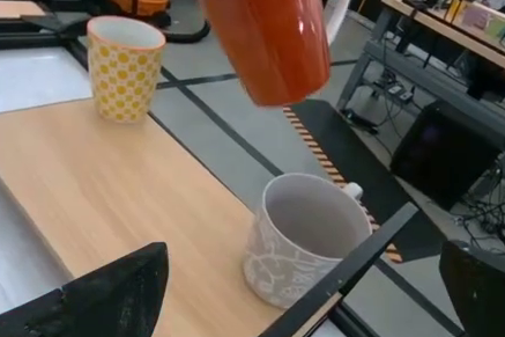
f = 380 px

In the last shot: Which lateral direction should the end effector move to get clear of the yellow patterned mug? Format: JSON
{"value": "right"}
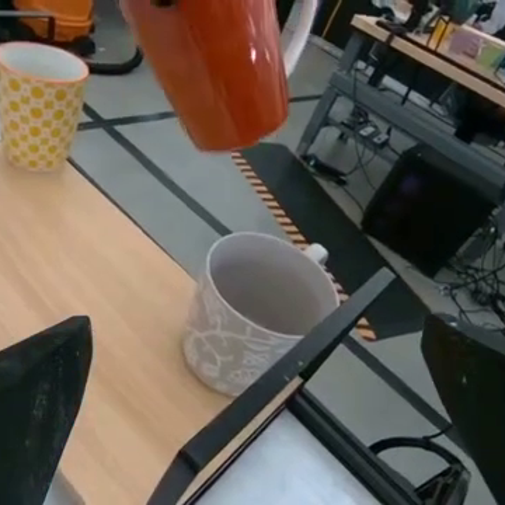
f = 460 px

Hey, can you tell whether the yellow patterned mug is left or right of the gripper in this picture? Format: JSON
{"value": "left"}
